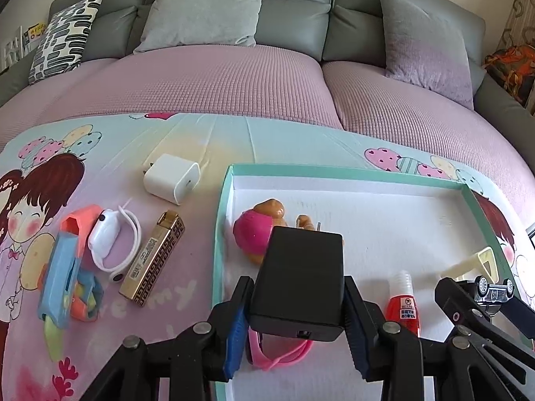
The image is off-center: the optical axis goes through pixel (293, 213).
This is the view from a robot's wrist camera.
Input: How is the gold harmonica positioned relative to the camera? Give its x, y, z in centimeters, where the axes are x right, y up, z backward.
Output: -10.9, -3.5, -15.0
